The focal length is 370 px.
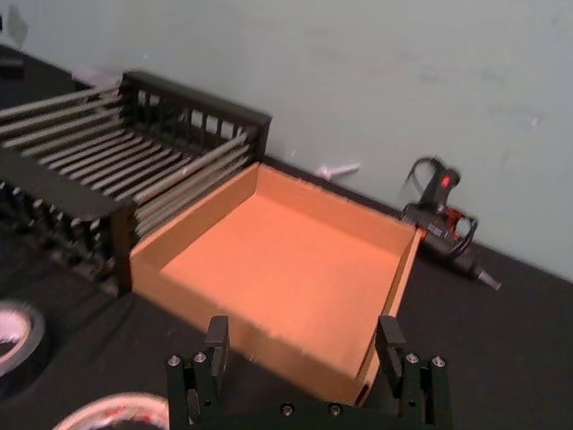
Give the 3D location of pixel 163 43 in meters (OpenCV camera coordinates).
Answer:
(-0.192, -0.269, 0.575)

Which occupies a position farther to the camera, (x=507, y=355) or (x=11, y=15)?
(x=11, y=15)

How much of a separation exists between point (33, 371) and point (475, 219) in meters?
0.411

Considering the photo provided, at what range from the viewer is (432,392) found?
0.143 metres

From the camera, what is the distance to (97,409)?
21.8cm

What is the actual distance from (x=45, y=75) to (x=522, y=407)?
844 millimetres

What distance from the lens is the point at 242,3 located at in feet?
1.583

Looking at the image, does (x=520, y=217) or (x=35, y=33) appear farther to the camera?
(x=35, y=33)

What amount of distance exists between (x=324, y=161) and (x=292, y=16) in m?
0.191

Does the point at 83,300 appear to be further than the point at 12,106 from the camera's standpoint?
No

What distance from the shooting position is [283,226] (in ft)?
1.340

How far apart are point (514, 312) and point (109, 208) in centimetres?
37.7

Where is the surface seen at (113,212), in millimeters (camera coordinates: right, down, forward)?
(-115, -2, 246)

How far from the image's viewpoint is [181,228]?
0.331 meters

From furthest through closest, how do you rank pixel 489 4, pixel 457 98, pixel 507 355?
pixel 457 98
pixel 489 4
pixel 507 355

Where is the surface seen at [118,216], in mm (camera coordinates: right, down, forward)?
(-115, 1, 251)

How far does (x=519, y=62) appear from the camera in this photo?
14.44 inches

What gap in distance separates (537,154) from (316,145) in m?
0.264

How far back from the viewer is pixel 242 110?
43.7 cm

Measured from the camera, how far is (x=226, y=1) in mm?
492

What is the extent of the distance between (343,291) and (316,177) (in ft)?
0.715

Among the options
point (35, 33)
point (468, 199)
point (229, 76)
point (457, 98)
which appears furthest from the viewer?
point (35, 33)

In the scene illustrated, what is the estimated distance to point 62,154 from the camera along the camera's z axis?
43.1cm
